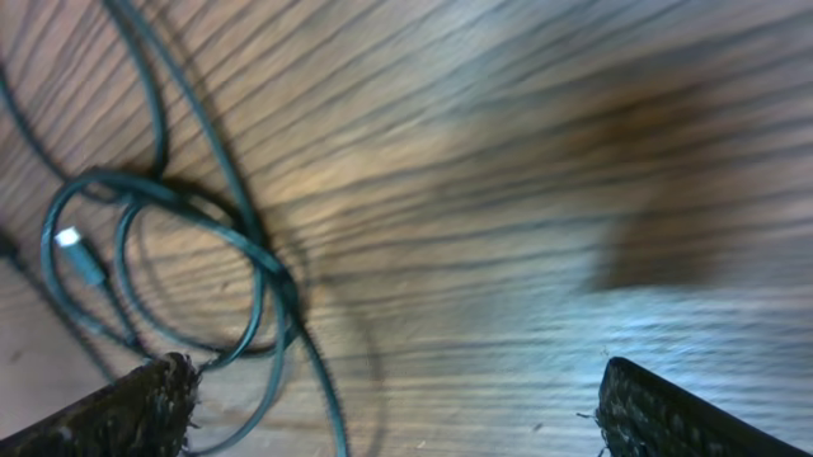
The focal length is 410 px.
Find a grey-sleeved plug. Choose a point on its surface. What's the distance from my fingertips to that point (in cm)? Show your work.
Where the fingertips would meet: at (401, 377), depth: about 9.5 cm
Grey-sleeved plug: at (83, 259), depth: about 20.2 cm
Ahead = object depth - fingertip depth = 20.2 - 9.5 = 10.7 cm
Right of the fingertips: about -15.8 cm
Down from the fingertips: about -1.8 cm
Distance = sqrt(ahead^2 + right^2 + down^2) = sqrt(10.7^2 + (-15.8)^2 + (-1.8)^2) = 19.2 cm
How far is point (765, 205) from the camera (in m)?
0.092
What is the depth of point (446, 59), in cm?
10.9
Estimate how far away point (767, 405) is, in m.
0.107
